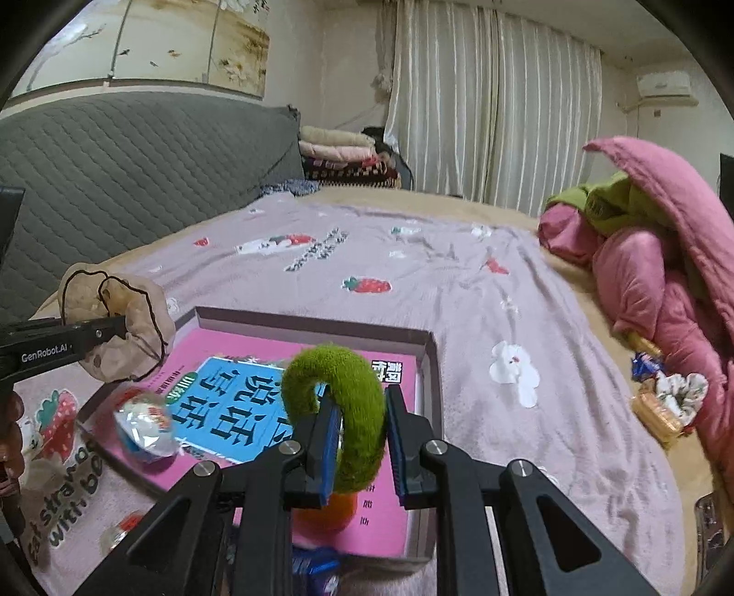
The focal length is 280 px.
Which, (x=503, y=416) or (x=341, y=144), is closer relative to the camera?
(x=503, y=416)

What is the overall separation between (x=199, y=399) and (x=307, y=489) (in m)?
0.220

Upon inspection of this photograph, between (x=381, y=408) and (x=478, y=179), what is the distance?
2770mm

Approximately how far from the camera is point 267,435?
20.2 cm

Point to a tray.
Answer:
[431, 349]

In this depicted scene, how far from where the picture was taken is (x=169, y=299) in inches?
14.39

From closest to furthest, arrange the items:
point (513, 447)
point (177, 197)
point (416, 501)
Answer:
point (416, 501) → point (513, 447) → point (177, 197)

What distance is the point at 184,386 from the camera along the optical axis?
0.241m

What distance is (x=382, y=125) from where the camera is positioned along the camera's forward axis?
7.288ft

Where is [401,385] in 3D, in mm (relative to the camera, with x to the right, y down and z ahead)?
(35, 61, 258)

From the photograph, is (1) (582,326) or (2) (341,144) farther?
(2) (341,144)

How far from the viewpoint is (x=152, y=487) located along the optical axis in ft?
0.413

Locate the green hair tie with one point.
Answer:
[348, 413]

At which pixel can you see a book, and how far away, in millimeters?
(257, 404), 229 millimeters

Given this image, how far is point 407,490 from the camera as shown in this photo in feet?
0.203

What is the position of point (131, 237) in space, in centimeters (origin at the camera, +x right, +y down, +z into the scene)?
(-71.4, -25.4, 61.7)

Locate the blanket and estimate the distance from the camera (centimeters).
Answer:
[459,275], 49.7 centimeters

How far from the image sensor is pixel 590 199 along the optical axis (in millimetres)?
560

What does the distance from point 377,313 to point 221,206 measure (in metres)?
1.002

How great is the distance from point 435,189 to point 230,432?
2756 mm

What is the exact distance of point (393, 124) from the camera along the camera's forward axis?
2149 mm
